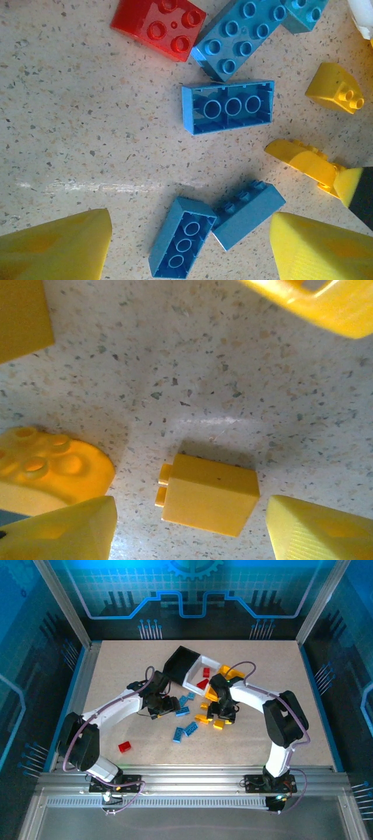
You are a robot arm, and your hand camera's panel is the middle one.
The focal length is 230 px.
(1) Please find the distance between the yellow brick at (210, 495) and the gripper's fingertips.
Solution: 0.4 inches
